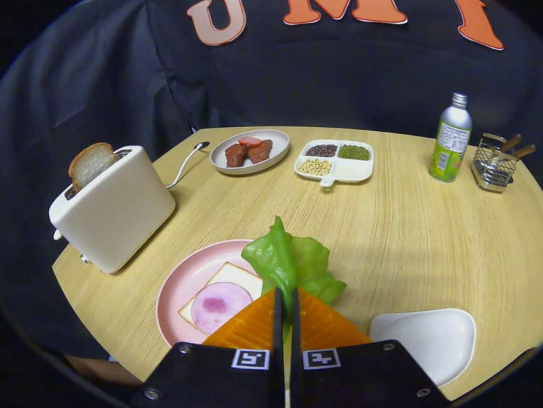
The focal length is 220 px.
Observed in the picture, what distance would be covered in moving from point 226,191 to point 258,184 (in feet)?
0.22

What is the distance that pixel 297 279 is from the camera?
0.463 feet

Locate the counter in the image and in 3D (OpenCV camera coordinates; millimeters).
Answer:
[423,232], at (224, 50, 269)

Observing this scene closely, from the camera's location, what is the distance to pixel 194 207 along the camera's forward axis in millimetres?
443

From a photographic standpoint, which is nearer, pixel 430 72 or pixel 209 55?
pixel 430 72

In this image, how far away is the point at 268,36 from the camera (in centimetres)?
52.7

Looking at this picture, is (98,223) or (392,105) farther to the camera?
(392,105)

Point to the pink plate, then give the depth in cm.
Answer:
(174, 287), 27.1 cm

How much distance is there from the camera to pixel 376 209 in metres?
0.33

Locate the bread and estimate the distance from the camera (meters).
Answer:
(234, 277), 0.242 meters

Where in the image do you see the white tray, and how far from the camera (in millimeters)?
(430, 341), 148 millimeters

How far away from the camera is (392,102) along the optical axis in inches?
19.89

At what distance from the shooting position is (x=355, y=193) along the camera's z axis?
0.37m

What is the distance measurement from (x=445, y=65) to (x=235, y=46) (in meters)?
0.70

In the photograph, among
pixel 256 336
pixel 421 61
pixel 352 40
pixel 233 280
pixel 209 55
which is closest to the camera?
pixel 256 336

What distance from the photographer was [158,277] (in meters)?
0.32

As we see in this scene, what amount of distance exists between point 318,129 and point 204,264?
536mm

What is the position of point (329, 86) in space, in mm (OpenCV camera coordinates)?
(172, -419, 579)

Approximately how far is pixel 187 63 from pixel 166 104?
0.864ft

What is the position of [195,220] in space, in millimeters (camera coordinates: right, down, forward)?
(-147, 37, 411)

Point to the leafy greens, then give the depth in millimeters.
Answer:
(289,263), 146 millimeters

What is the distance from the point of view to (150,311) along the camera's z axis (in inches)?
10.62
